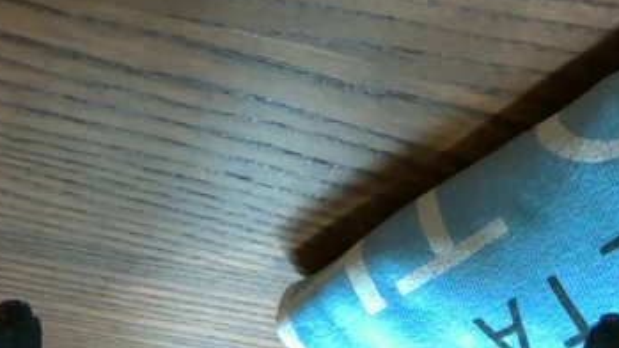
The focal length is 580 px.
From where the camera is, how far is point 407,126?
14.1 centimetres

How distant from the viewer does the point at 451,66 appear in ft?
0.430

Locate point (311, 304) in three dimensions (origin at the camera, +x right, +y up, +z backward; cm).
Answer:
(0.0, -3.4, -15.5)

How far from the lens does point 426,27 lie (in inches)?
4.93

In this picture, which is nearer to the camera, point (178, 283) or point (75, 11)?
point (75, 11)

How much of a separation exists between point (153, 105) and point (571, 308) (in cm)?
11.0

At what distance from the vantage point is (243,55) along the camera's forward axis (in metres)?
0.129

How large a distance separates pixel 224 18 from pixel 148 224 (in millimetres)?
65

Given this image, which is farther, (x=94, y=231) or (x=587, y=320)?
(x=94, y=231)

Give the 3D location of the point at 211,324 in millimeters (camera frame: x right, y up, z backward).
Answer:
(-30, -46, -184)

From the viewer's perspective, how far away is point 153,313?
7.11 inches

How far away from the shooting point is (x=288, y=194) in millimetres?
153

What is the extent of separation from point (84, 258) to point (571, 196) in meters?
0.130

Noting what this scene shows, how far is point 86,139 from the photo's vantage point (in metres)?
0.143

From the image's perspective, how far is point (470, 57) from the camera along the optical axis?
5.11 inches

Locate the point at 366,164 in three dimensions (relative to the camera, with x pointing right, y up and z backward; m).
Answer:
(0.014, 0.003, -0.148)

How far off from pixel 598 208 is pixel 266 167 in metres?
0.078

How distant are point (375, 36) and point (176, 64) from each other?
45 mm

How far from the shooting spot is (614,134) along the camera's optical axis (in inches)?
4.83

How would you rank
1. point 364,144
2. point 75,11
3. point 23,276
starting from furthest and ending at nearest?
point 23,276 > point 364,144 > point 75,11

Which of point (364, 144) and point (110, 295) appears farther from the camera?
point (110, 295)

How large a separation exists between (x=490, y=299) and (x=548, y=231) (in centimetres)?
2.2

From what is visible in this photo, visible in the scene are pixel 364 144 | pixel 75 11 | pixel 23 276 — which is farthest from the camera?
pixel 23 276
